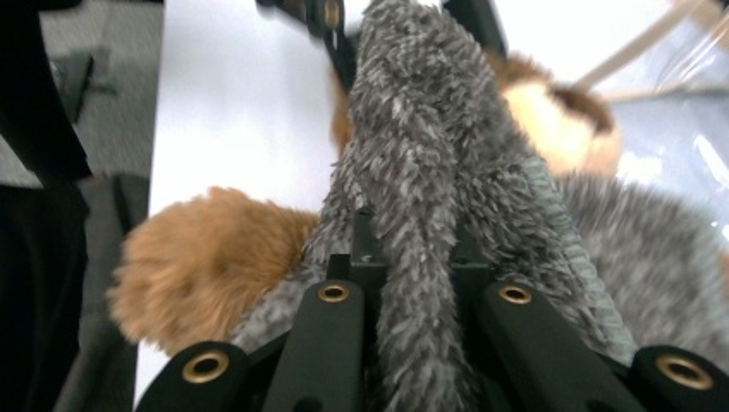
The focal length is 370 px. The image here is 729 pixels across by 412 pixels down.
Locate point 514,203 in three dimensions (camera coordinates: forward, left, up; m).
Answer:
(0.093, -0.038, 0.001)

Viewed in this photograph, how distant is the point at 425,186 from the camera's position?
0.081m

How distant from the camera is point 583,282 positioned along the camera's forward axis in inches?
3.31

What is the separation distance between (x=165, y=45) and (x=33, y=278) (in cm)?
20.2

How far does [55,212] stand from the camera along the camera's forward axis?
1.051 ft

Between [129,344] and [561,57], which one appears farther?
[561,57]

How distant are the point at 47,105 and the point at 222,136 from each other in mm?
269

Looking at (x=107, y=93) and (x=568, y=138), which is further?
(x=107, y=93)

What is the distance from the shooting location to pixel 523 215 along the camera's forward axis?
3.62 inches

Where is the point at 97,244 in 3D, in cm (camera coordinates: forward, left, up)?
(30.3, 21.8, -3.1)

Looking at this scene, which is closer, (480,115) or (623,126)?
(480,115)

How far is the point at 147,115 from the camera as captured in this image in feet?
3.714

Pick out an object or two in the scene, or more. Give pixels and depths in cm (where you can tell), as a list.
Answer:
- grey garment (422, 215): 7.9 cm
- brown paw (207, 266)

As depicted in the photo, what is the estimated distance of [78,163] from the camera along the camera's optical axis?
45.0 centimetres

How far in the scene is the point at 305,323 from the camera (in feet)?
0.206

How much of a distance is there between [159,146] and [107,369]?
0.527ft

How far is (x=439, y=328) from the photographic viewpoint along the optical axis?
0.068m

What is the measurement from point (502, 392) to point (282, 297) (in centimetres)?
5.1
